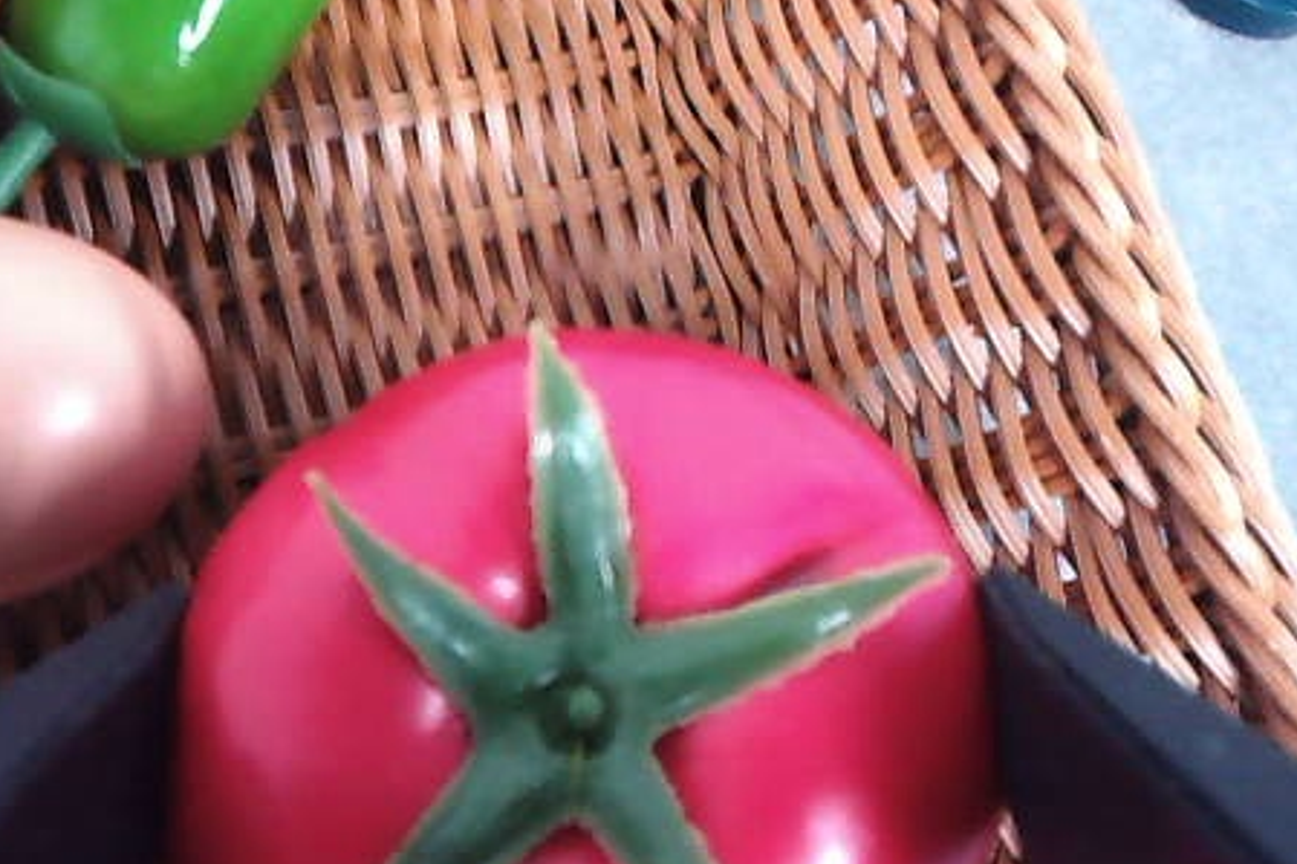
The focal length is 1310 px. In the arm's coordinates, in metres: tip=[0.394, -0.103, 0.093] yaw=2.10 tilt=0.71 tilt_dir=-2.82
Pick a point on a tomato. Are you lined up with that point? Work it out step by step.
Tomato: pixel (836, 787)
Spot straight below the gripper: (601, 614)
Error right in the image: about 0.014 m
Error up in the image: about -0.015 m
Image right, in the arm's axes = (cos(yaw), sin(yaw)) = (cos(2.10), sin(2.10)) = (-0.505, 0.863)
Image up, in the arm's axes = (-sin(yaw), cos(yaw)) = (-0.863, -0.505)
Move = error right * image right + error up * image up = 0.014 * (-0.505, 0.863) + (-0.015) * (-0.863, -0.505) = (0.006, 0.020) m
New position = tip + move = (0.394, -0.103) + (0.006, 0.020) = (0.400, -0.083) m
Distance to move = sqrt(0.006^2 + 0.020^2) = 0.021 m
Lined up (within 0.02 m)? 0.021 >= 0.02, so no
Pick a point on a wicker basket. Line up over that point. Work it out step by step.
Wicker basket: pixel (706, 44)
Spot straight below the gripper: (601, 614)
Error right in the image: about 0.025 m
Error up in the image: about 0.088 m
Image right, in the arm's axes = (cos(yaw), sin(yaw)) = (cos(2.10), sin(2.10)) = (-0.505, 0.863)
Image up, in the arm's axes = (-sin(yaw), cos(yaw)) = (-0.863, -0.505)
Move = error right * image right + error up * image up = 0.025 * (-0.505, 0.863) + 0.088 * (-0.863, -0.505) = (-0.089, -0.023) m
New position = tip + move = (0.394, -0.103) + (-0.089, -0.023) = (0.305, -0.126) m
Distance to move = sqrt((-0.089)^2 + (-0.023)^2) = 0.092 m
Lined up before moving (within 0.02 m)? 0.092 >= 0.02, so no
